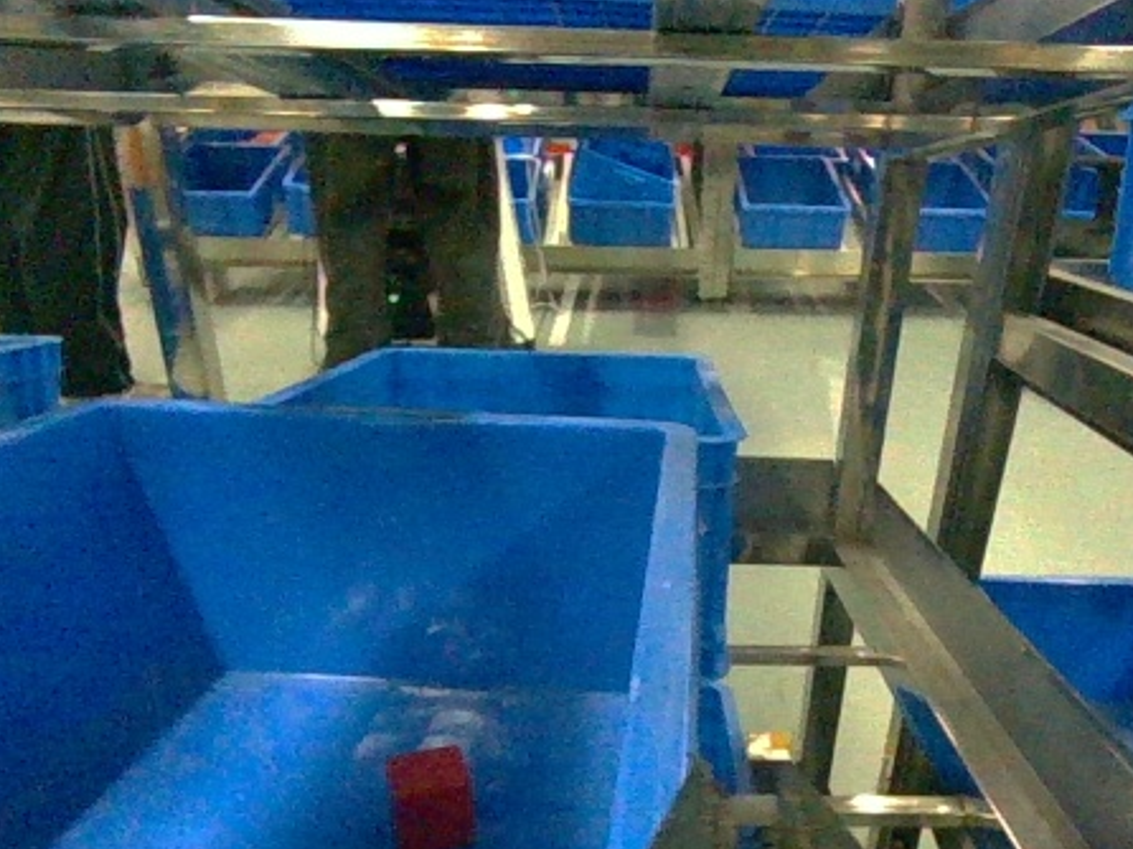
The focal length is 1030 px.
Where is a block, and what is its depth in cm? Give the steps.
Location: (430, 801)
Edge pixels: (393, 806), (474, 796)
Apparent size = √((474 − 393)² + (806 − 796)²) = 82 px
Real size ≈ 3.7 cm
Depth = focal length × real size ÷ apparent size = 1030 × 3.7 ÷ 82 = 46.5 cm
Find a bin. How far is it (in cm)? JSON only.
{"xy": [661, 624], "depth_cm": 31.0}
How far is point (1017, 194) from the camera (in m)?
0.856
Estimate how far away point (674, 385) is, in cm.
100.5
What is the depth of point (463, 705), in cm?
60.7
